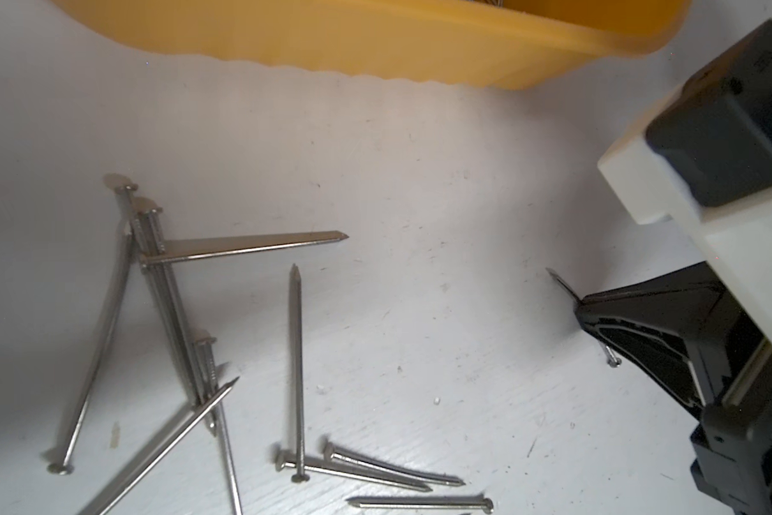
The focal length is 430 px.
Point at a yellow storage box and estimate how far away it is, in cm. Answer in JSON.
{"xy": [277, 0], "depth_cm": 10.0}
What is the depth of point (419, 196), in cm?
18.7
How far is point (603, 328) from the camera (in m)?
0.214
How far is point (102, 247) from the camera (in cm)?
13.4
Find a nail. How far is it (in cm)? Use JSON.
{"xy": [371, 502], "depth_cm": 17.8}
